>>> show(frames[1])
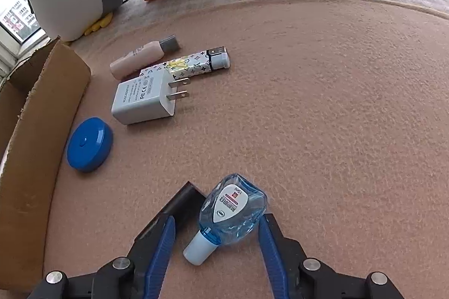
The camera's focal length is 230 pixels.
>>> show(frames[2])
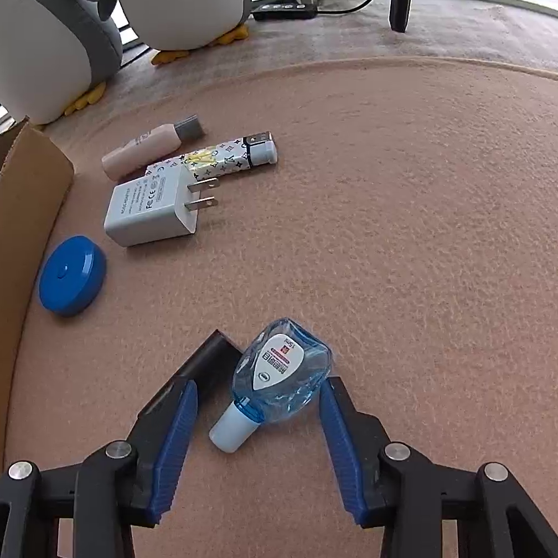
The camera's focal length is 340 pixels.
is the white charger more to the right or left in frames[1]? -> Left.
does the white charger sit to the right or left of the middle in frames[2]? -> Left.
